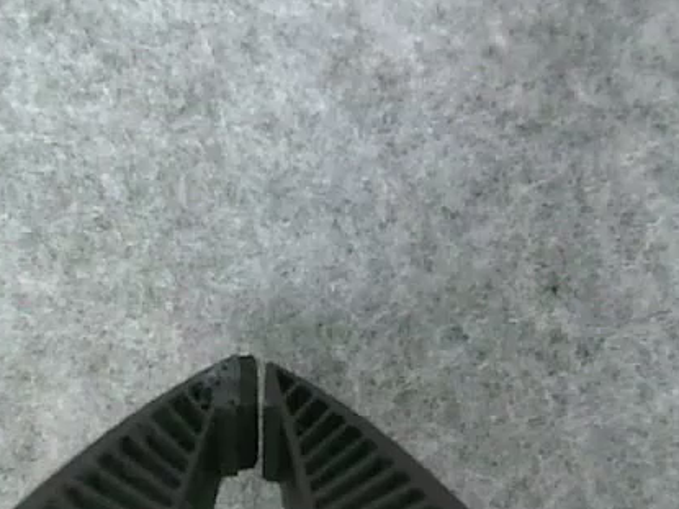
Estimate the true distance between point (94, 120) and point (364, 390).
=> Around 7.2 cm.
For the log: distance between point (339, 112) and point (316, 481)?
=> Around 7.1 cm.
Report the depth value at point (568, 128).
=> Around 14.4 cm.
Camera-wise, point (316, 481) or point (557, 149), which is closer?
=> Point (316, 481).
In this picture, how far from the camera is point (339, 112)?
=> Around 14.2 cm.
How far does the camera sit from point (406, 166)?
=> Around 14.2 cm.
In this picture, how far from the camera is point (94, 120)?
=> Around 13.8 cm.
